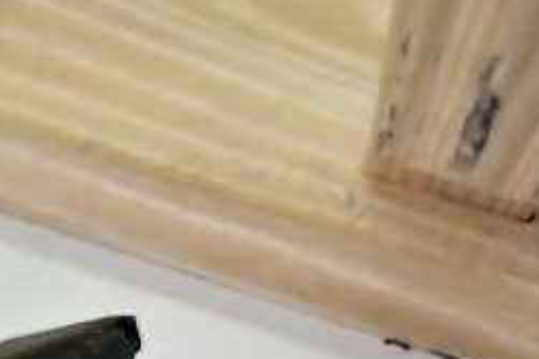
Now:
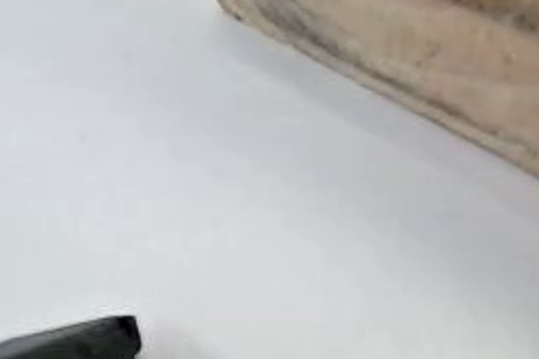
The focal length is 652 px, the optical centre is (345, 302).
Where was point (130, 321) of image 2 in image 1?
on the gripper
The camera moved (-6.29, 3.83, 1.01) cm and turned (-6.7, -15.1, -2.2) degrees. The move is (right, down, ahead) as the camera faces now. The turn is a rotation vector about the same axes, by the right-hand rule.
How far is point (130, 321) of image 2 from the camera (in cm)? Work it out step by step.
Same point in image 1: it moves with the camera, so can't triangulate
Depth ≈ 10.3 cm
